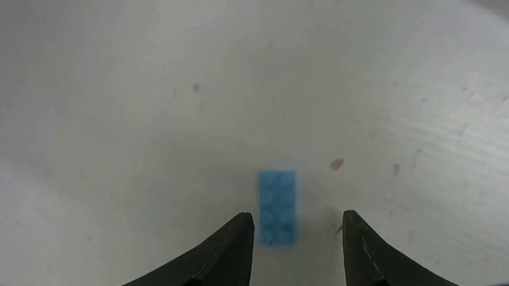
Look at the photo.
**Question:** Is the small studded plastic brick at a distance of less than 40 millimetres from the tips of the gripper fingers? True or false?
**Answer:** true

